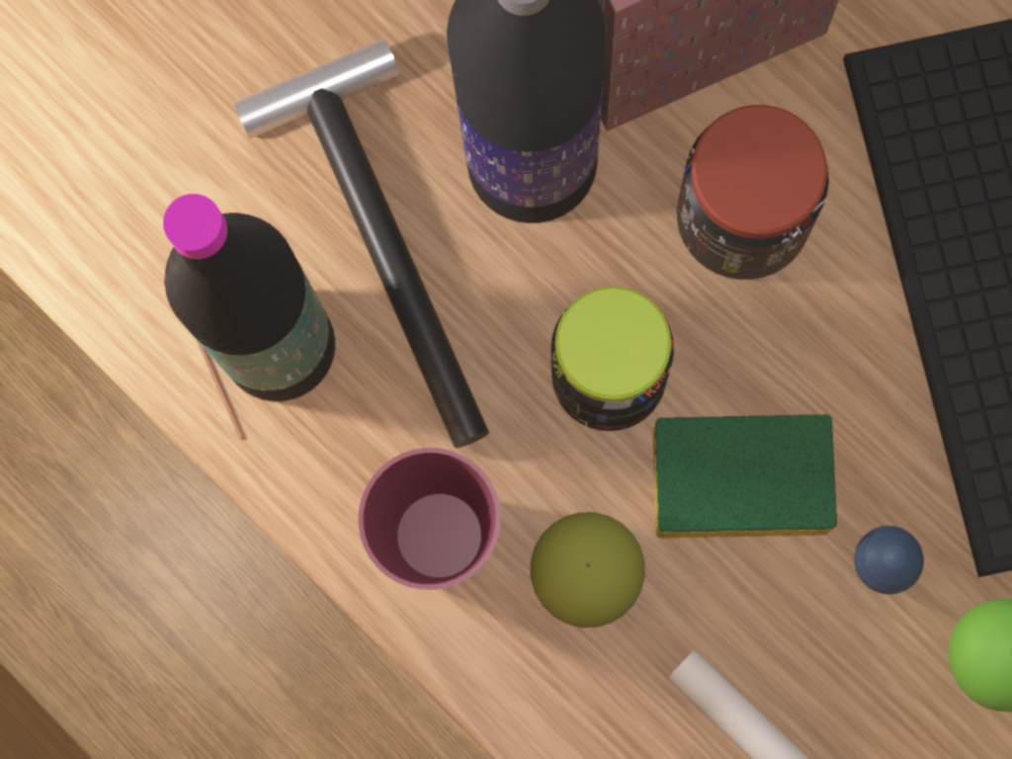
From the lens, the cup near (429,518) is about 1.23 metres away.
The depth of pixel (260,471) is 1.25 metres.
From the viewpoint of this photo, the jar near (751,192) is 1.16 metres away.
